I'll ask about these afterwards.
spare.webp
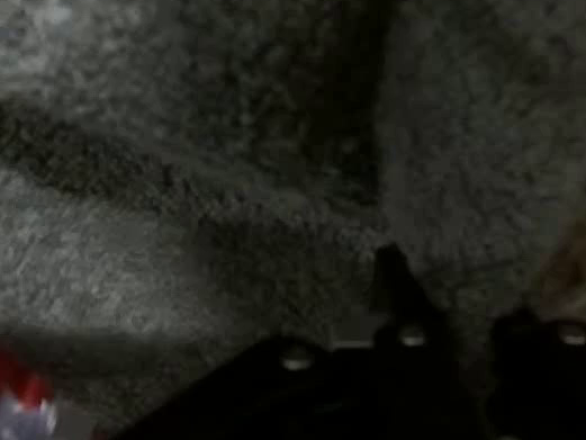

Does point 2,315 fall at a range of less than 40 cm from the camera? yes
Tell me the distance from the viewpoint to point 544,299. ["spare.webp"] 24.5 cm
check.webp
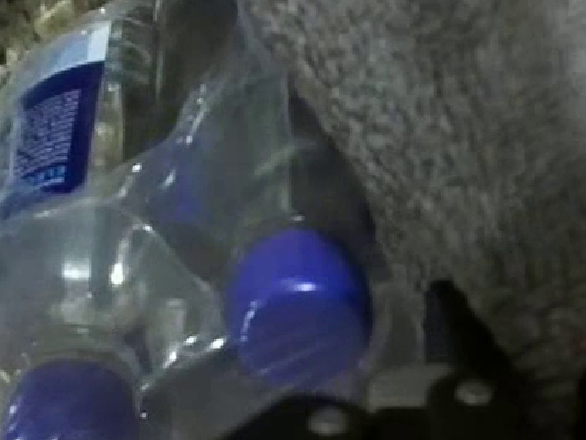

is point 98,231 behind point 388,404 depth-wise yes
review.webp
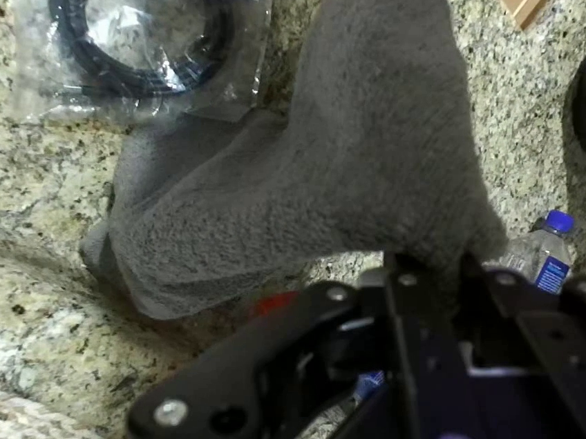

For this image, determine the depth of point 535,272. 59.7 cm
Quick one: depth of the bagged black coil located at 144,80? 41.7 cm
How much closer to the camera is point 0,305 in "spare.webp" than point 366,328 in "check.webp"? 4.7 cm
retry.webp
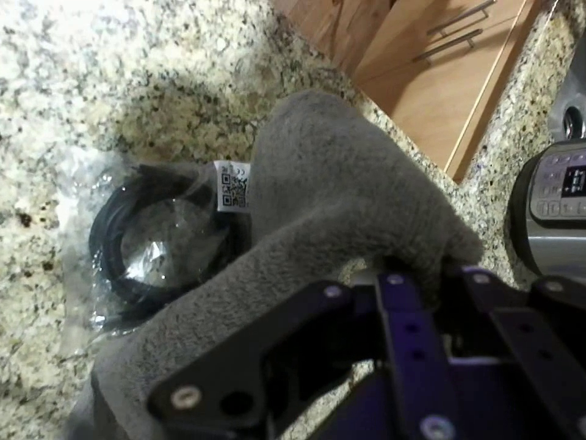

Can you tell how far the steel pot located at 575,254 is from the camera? 58.0 cm
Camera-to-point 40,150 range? 39.2 cm
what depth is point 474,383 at 8.8 cm
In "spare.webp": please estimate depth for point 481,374 14.6 cm
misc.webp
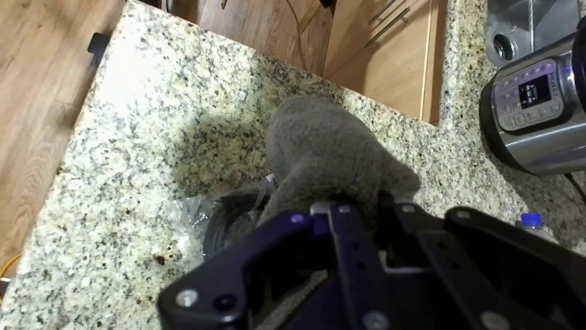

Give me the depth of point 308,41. 154.8 cm
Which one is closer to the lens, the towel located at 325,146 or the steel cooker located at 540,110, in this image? the towel
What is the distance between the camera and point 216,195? 42.6 cm
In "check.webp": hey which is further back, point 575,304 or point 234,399 point 234,399
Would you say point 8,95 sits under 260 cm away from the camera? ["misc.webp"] yes
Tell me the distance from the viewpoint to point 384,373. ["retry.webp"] 8.8 cm
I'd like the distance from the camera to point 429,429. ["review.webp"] 7.1 cm
